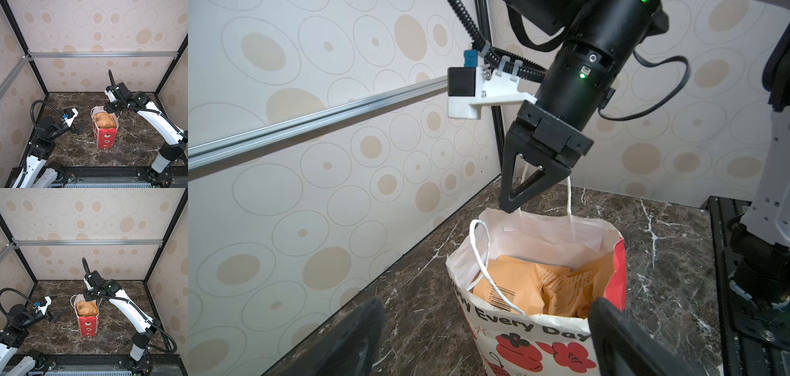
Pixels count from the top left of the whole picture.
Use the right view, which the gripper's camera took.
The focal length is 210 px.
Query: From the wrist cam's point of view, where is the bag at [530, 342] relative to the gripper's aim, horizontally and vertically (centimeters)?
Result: The offset is 4.7cm to the right and 14.2cm down.
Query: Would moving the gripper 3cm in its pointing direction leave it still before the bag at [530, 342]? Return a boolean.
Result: true
